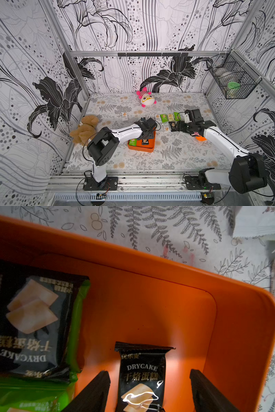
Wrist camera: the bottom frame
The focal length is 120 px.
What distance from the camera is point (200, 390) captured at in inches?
2.84

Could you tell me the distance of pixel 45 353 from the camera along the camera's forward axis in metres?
0.085

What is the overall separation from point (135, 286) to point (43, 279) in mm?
66

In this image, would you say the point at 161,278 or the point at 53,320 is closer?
the point at 53,320

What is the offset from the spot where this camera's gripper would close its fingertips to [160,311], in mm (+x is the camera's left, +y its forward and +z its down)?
(-15, 21, -48)

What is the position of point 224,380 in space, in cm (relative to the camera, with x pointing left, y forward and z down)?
(-7.6, 9.4, 5.8)

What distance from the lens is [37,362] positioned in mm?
85

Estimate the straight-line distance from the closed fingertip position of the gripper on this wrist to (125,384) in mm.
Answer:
25

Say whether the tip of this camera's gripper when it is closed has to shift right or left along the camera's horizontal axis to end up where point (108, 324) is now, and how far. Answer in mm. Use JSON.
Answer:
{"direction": "left", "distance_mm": 36}

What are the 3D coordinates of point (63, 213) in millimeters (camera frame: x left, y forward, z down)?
(63, 106, -77)

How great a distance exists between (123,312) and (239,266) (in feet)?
0.437

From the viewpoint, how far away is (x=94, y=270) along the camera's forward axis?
0.110 meters

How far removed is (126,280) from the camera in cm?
11.2

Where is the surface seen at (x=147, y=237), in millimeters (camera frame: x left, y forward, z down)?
(-10, 111, -64)

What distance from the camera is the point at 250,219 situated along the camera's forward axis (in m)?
0.103

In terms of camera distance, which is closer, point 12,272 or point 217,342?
point 12,272

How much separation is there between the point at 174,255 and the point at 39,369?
0.138m

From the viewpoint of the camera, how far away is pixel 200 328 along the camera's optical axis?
11.9 cm

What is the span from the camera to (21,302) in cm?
8.1

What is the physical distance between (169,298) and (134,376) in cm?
7.6

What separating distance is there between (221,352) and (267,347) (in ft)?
0.134

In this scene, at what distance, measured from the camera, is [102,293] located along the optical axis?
0.367 feet

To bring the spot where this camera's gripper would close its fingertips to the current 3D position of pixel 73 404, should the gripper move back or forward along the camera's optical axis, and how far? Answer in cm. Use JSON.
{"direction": "back", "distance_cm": 3.0}

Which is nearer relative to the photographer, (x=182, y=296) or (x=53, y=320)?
(x=53, y=320)

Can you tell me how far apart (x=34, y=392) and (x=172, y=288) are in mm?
136
